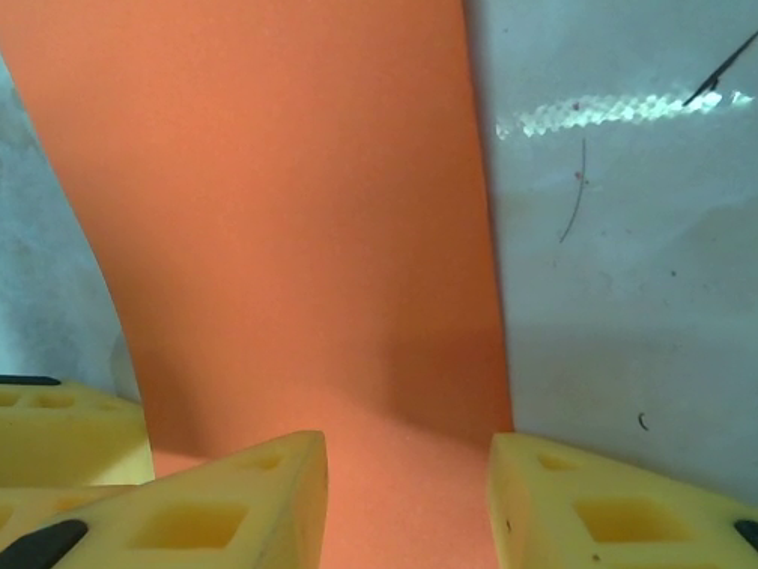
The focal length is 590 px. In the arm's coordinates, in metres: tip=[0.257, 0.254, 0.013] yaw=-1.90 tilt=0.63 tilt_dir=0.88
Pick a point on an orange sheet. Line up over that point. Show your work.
Orange sheet: at (233, 41)
Where the gripper would land: (431, 442)
Error right in the image: about -0.037 m
Error up in the image: about 0.065 m
Image right, in the arm's axes = (cos(yaw), sin(yaw)) = (cos(-1.90), sin(-1.90)) = (-0.323, -0.946)
Image up, in the arm's axes = (-sin(yaw), cos(yaw)) = (0.946, -0.323)
Move = error right * image right + error up * image up = -0.037 * (-0.323, -0.946) + 0.065 * (0.946, -0.323) = (0.073, 0.014) m
New position = tip + move = (0.257, 0.254) + (0.073, 0.014) = (0.330, 0.268) m
Length of the move = sqrt(0.073^2 + 0.014^2) = 0.074 m
Lined up before the move (within 0.02 m)? 0.074 >= 0.02, so no
